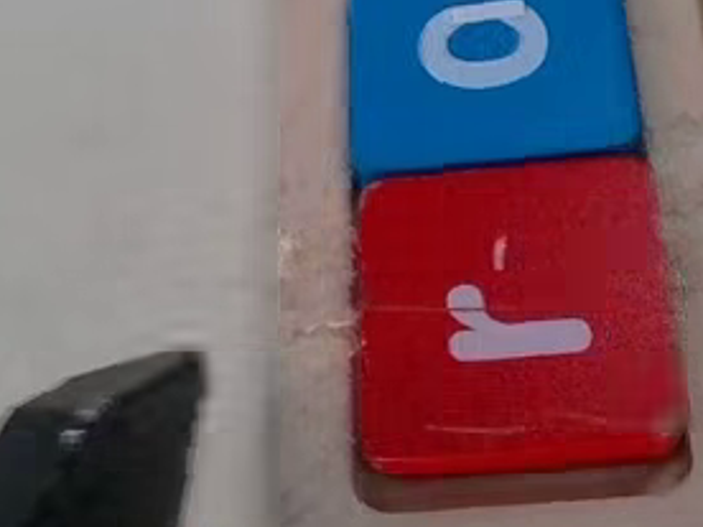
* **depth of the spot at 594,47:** 10.5 centimetres
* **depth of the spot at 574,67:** 10.5 centimetres
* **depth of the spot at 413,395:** 9.3 centimetres
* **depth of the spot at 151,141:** 12.3 centimetres
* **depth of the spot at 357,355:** 9.9 centimetres
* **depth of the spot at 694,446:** 9.1 centimetres
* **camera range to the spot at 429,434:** 9.1 centimetres
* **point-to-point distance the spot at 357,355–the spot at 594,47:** 4.1 centimetres
